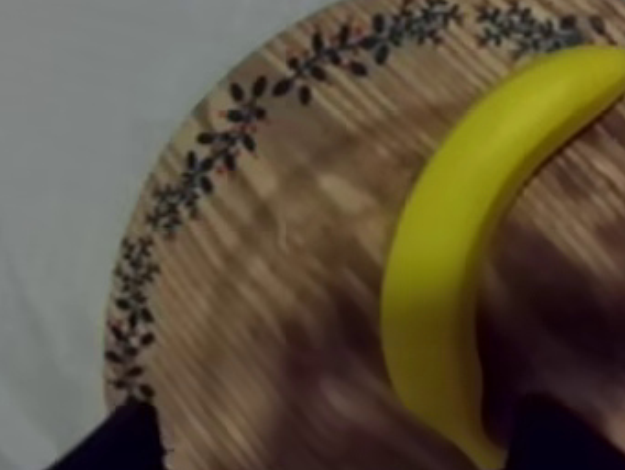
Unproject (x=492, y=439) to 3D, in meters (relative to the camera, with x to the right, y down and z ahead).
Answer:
(0.069, 0.079, 0.261)

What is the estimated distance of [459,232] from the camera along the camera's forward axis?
0.25 m

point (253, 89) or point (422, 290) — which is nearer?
point (422, 290)

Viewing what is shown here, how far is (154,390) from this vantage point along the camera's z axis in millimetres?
317

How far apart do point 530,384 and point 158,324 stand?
165mm

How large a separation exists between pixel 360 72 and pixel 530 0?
7.5cm

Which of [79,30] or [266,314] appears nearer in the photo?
[266,314]

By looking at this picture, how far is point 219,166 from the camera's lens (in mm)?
305

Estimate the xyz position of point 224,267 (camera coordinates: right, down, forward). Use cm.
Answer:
(-3.8, 1.4, 30.7)

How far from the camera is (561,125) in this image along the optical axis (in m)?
0.24

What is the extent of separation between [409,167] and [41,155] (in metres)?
0.20

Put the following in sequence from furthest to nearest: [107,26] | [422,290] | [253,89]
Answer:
[107,26] > [253,89] > [422,290]

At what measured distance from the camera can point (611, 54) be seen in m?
0.23

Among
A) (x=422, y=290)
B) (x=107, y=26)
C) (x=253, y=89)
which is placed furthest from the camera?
(x=107, y=26)

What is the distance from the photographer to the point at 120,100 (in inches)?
13.50

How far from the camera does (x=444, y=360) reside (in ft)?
0.83

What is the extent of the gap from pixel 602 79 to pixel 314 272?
13.9 cm

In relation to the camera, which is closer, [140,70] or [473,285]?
[473,285]

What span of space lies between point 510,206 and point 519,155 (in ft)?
0.10

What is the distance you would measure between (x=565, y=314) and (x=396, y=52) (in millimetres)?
122

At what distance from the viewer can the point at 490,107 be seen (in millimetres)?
242

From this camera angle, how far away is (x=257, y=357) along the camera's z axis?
0.998 ft

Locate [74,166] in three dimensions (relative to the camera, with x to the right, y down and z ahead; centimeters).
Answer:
(-12.4, -3.6, 35.4)
